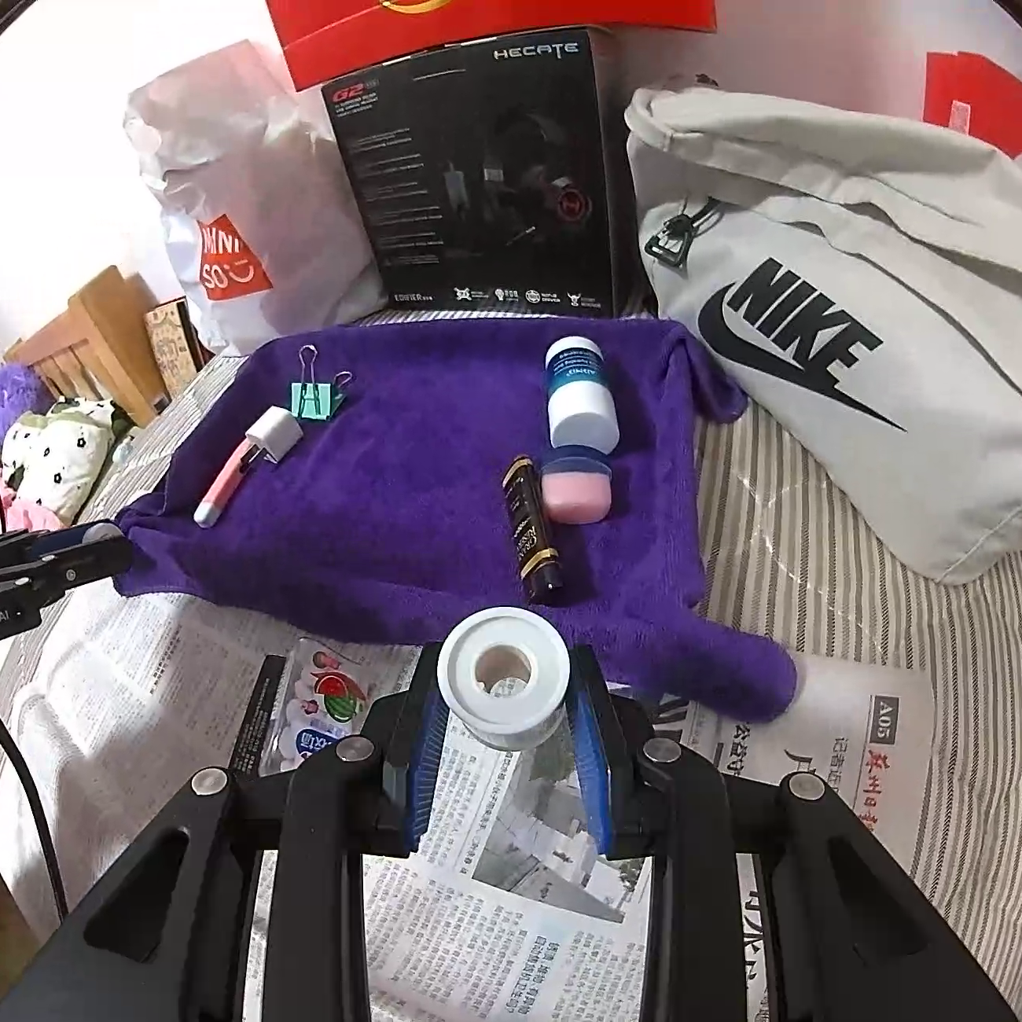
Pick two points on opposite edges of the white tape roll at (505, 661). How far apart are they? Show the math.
Physical size ≈ 2.7 cm
Opposite edges: (437, 669), (566, 686)
Apparent size = sqrt((566 - 437)^2 + (686 - 669)^2) = 130 px
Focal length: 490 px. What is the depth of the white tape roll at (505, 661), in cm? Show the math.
Depth = focal length * physical size / apparent size = 490 * 2.7 / 130 = 10.2 cm
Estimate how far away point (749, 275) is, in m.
0.214
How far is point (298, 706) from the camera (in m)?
0.178
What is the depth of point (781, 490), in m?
0.234
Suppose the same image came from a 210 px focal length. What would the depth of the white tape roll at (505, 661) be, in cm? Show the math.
Depth = focal length * physical size / apparent size = 210 * 2.7 / 130 = 4.4 cm
